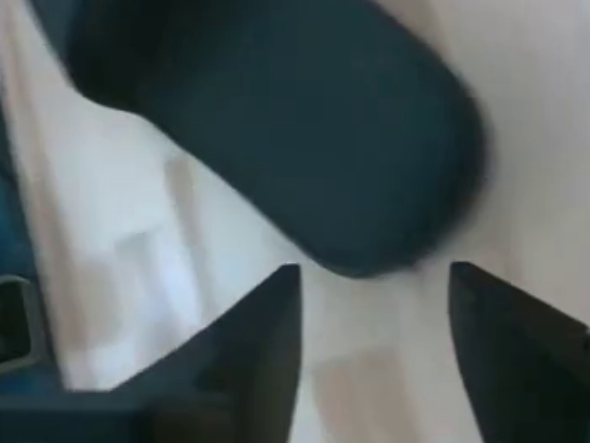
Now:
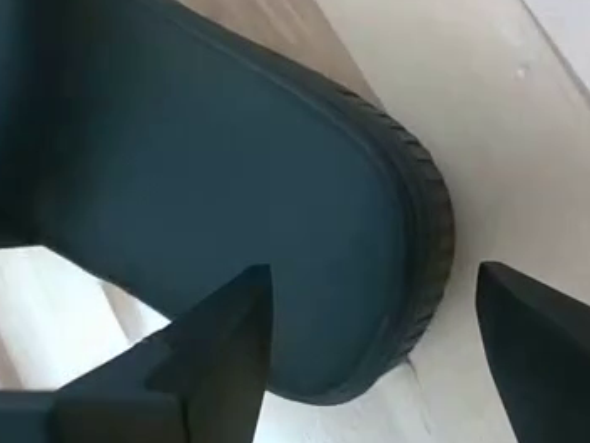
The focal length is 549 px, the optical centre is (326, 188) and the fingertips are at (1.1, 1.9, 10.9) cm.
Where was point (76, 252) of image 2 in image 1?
[167, 126]
